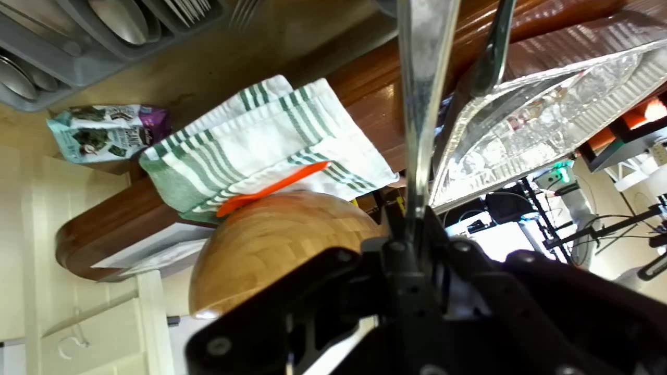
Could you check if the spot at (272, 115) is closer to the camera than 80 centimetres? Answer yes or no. yes
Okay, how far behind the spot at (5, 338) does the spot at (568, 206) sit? approximately 86.8 centimetres
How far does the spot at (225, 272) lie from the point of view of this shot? approximately 41.2 centimetres
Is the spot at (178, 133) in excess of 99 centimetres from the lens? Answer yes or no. no
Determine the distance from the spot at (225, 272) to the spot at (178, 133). approximately 16.6 centimetres
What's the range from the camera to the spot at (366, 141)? approximately 47.2 centimetres
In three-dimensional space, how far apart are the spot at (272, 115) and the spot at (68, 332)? approximately 62.6 centimetres
